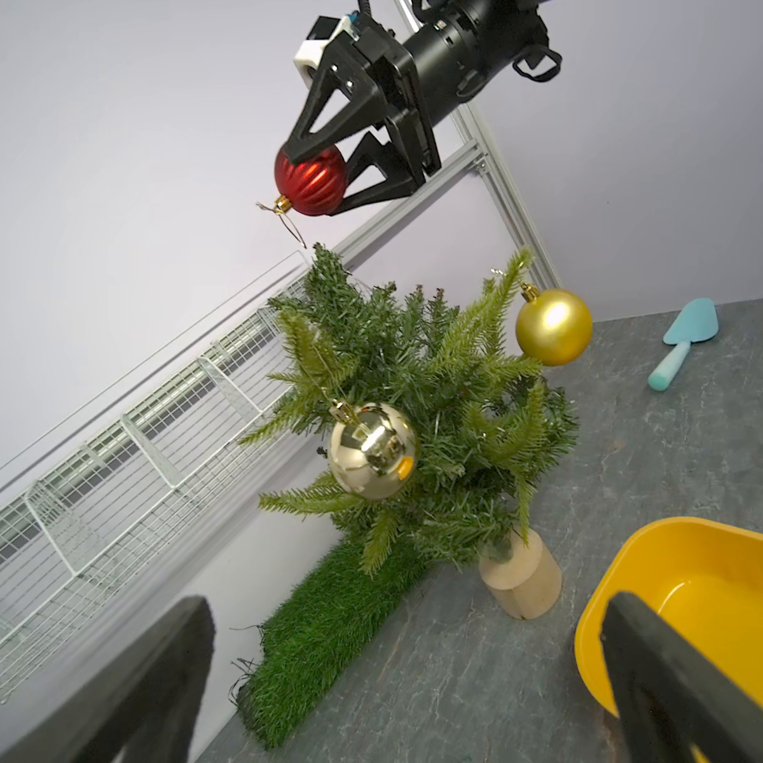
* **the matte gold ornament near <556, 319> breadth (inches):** 2
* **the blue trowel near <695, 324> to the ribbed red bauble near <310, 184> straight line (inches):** 24
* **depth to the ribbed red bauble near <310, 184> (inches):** 13
